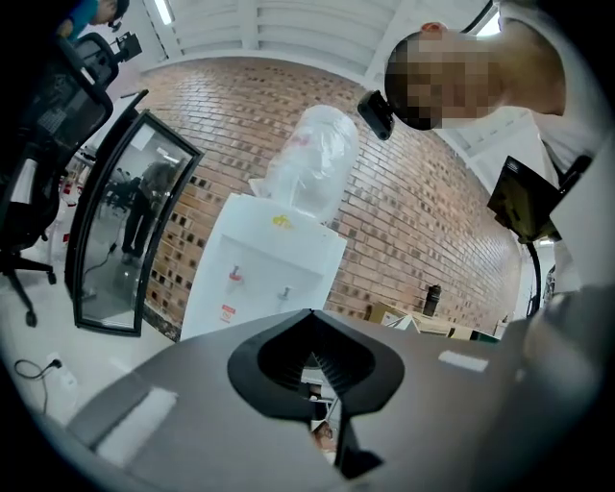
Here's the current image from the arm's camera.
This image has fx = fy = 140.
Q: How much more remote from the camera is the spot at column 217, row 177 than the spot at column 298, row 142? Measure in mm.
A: 306 mm
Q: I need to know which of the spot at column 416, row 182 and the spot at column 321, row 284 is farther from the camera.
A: the spot at column 416, row 182
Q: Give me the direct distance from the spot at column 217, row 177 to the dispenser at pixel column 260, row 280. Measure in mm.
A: 714 mm
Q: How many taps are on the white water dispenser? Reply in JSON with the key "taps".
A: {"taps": 2}
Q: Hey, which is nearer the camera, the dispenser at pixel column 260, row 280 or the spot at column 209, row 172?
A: the dispenser at pixel column 260, row 280
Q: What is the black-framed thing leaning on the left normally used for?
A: It's a mirror, used for looking at your reflection.
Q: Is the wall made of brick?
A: Yes, it is.
